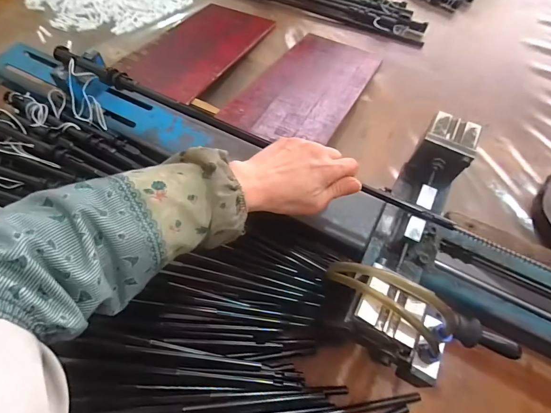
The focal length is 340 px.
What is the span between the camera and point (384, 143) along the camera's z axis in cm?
59.0

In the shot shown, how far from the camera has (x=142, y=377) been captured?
0.372 m

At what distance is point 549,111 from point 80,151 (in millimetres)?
803

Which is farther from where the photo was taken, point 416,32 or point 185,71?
point 416,32

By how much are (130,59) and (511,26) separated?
2.649 ft

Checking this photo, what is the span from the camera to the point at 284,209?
0.325 meters

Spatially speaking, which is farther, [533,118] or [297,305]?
[533,118]

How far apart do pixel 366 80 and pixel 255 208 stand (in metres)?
0.421

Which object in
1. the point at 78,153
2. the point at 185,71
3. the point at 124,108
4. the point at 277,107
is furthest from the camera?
the point at 185,71

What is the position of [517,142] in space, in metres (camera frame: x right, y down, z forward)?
(0.421, -0.114, 0.620)

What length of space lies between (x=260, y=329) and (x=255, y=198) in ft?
0.641

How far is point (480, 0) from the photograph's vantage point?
0.785 m

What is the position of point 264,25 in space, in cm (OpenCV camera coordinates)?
(-2.5, -38.0, 68.1)

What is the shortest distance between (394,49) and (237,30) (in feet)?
1.092

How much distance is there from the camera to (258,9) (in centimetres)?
76.6

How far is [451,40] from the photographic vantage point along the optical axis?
73.1 cm

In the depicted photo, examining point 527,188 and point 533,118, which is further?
point 533,118

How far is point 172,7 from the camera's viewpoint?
74.4 centimetres

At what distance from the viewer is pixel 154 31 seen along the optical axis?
2.306 ft

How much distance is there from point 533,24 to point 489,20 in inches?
3.43

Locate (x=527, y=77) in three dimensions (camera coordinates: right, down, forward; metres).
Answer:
(0.495, -0.258, 0.694)

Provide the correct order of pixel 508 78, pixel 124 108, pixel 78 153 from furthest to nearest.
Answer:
1. pixel 508 78
2. pixel 124 108
3. pixel 78 153

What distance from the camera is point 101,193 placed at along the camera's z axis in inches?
9.26
